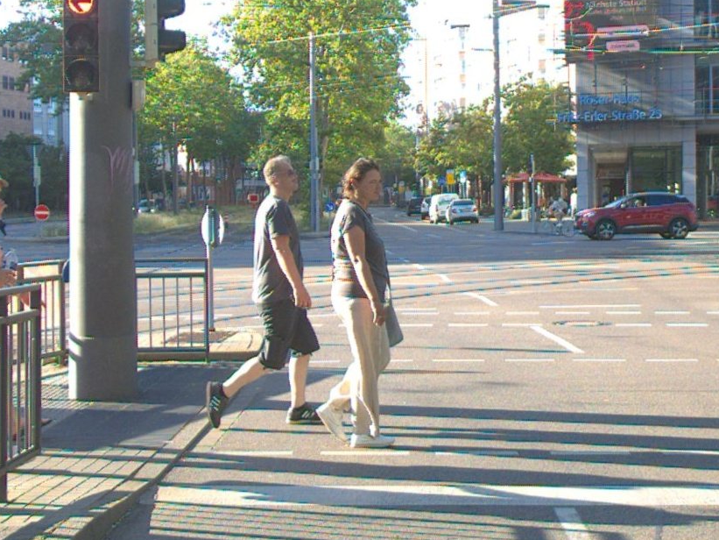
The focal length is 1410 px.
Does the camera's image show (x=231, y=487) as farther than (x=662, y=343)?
No

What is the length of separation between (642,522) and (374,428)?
2.58 metres

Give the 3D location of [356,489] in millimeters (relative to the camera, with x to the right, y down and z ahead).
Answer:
(-12, 1115, 7653)

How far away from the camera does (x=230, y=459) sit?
8.57 m

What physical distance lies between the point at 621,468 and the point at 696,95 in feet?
201

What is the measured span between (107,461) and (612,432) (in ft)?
11.0

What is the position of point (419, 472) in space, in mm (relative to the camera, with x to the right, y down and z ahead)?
(348, 1101, 8173)

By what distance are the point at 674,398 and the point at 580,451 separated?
2538mm

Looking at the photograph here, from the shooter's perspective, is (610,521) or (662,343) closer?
(610,521)

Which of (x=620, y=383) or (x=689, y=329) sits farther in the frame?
(x=689, y=329)

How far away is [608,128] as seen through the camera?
67083mm

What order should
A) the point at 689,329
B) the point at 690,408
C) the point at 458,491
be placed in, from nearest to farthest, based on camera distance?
the point at 458,491 → the point at 690,408 → the point at 689,329

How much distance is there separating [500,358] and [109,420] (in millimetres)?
4815

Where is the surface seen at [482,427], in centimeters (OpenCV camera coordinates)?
(86, 103, 982)

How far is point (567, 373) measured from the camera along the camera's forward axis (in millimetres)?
12621

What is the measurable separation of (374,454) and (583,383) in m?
3.58

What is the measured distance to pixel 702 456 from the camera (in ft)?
28.1

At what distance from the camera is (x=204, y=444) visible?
30.2 feet

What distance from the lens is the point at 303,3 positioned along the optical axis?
7126 centimetres

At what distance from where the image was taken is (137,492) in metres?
7.41

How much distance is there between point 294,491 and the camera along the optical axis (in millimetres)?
7672

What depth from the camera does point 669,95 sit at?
65966 mm

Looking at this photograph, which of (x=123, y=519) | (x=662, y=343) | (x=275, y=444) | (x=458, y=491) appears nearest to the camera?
(x=123, y=519)
